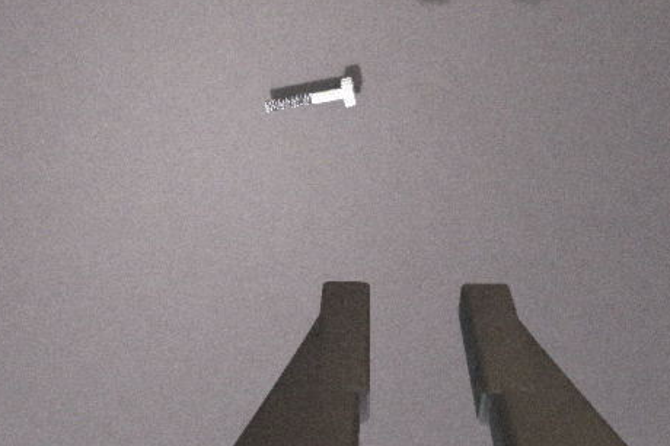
Am I, at my fingertips, closer than 20 centimeters to pixel (372, 24)?
1. No 2. Yes
-> 2. Yes
Advance the TCP 6 centimeters along its approach direction: would it remain short of the bolt at (316, 96)?
1. Yes 2. No
-> 1. Yes
Is the gripper pointing at the bolt at (316, 96) tightly enough, meaning within 1 centimeter?
1. No 2. Yes
-> 1. No
